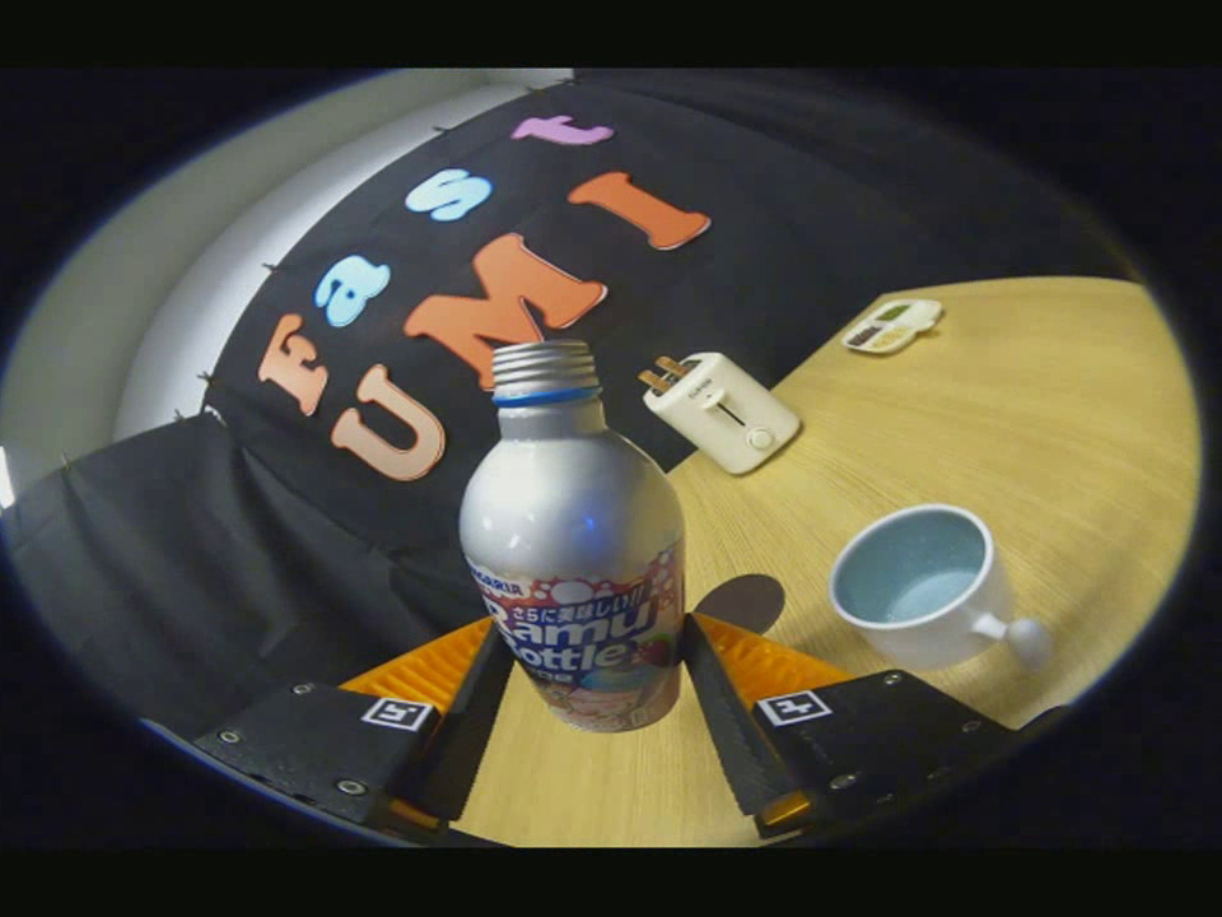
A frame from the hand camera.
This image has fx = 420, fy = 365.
**To get the cream toaster sharp after focusing on the silver aluminium bottle seen at <574, 535>, would the focus have to move farther out?
1. no
2. yes**
2

**Which wording, farther from or closer to, turns 'the silver aluminium bottle seen at <574, 535> is ___ the lens than the cream toaster' into an incorrect statement?
1. farther from
2. closer to**
1

